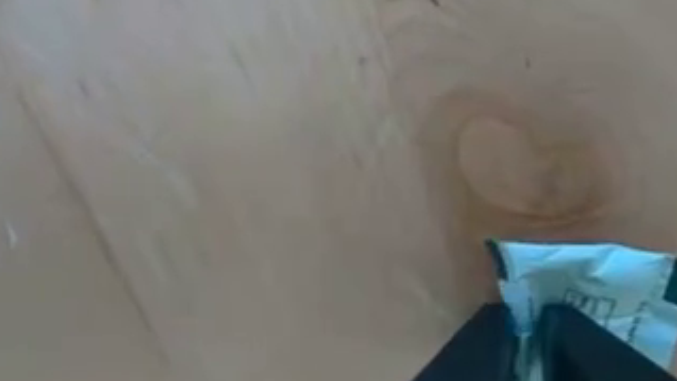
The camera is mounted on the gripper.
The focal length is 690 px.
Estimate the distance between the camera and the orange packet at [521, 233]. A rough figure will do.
I'd need a view that shows the orange packet, and this one doesn't.

What depth would a depth sensor at the camera report for the packet at [603, 275]? A rough figure will do.
88 millimeters, roughly.

